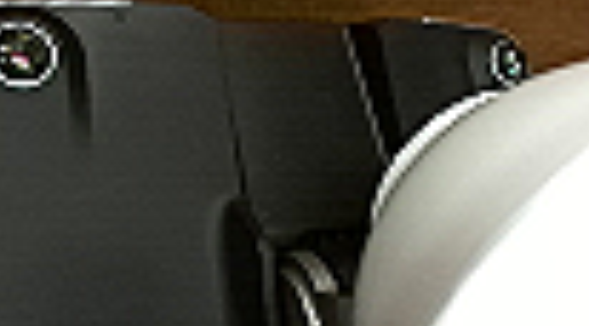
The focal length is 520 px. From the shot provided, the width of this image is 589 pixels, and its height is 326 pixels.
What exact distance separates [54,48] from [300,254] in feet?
0.88

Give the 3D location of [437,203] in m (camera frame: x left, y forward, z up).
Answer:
(-0.038, 0.141, -0.011)

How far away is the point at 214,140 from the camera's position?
0.47 meters

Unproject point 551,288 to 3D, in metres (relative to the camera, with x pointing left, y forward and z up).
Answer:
(-0.069, 0.141, -0.034)

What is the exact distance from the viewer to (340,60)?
23.39 inches

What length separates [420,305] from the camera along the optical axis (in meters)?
0.13

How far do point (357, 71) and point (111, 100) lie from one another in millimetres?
280

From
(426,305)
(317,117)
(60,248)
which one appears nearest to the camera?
(426,305)

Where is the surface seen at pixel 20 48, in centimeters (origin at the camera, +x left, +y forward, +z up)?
(22.4, 41.7, 9.3)

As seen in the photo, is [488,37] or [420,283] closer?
[420,283]

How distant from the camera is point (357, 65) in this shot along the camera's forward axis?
0.60m

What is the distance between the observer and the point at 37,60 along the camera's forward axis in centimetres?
42.1

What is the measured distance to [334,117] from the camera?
0.57 metres

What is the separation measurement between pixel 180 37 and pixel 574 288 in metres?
0.41

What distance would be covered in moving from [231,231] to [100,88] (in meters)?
0.17

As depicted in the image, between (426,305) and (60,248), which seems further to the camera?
(60,248)

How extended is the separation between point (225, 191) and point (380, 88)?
22.8 centimetres

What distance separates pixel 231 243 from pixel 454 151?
312 millimetres

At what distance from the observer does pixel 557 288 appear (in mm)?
141

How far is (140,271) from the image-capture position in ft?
1.38

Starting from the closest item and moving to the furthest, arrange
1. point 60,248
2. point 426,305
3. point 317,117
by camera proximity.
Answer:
point 426,305
point 60,248
point 317,117

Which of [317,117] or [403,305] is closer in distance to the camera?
[403,305]

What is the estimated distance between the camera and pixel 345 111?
58.0cm
